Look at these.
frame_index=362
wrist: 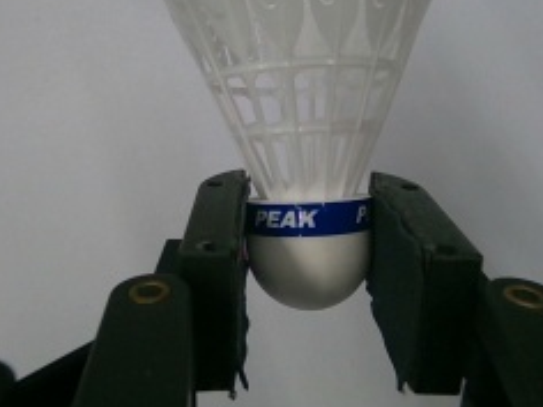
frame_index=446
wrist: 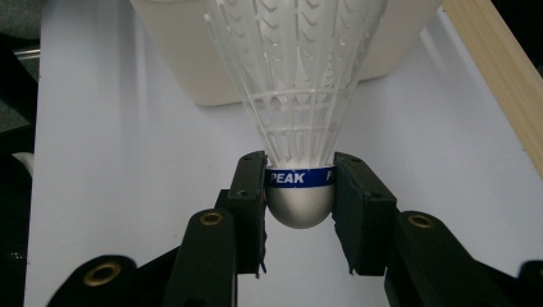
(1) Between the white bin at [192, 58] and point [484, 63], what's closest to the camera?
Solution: The white bin at [192, 58].
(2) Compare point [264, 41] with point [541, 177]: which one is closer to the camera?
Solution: Point [264, 41].
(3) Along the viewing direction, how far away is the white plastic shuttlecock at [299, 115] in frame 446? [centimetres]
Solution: 7.4 cm.
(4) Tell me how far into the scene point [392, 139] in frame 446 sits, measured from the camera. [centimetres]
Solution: 29.8 cm.
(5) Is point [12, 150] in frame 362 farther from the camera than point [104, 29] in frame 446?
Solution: No.
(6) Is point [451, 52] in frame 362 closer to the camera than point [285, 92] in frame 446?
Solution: No.
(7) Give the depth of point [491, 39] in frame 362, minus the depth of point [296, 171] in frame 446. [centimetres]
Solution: 14.8 cm.
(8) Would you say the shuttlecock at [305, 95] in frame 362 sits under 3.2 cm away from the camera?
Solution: No.
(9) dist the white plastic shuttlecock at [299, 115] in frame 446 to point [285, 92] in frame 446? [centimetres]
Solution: 0.7 cm.
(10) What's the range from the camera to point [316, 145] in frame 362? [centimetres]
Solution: 7.5 cm.
